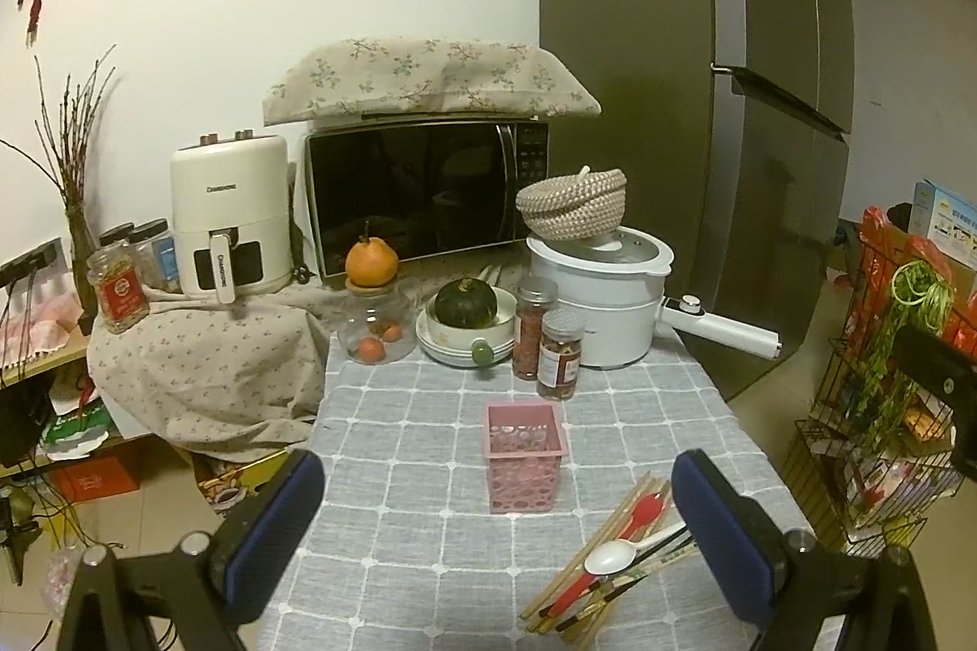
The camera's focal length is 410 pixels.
Centring the red spoon at (x=650, y=505) horizontally in the frame: does it need to travel right or left?
Left.
The red spoon at (x=650, y=505) is the destination. Which way should the green squash be pushed: left or right?
Right.
Looking at the white spoon at (x=613, y=557), would the green squash have to come closer to the camera or go farther from it to end up there?
Closer.
How should the pink perforated plastic basket at (x=523, y=435) be displaced, using the camera's left/right, up/down and forward/back directions, so that it sits where the green squash at (x=467, y=301) is? In mm, please.
73 mm left, 161 mm up and 187 mm forward.
In screen terms, is the white spoon at (x=613, y=557) up or down from the green squash?
Down.
To reach the pink perforated plastic basket at (x=523, y=435), which vertical direction in the picture must the white electric pot at (x=609, y=277) travel?
Down.
Is the green squash over 210 mm wide? Yes or no?
No.
To end up at the red spoon at (x=650, y=505), does the green squash have to move farther from the camera or closer to it?
Closer.
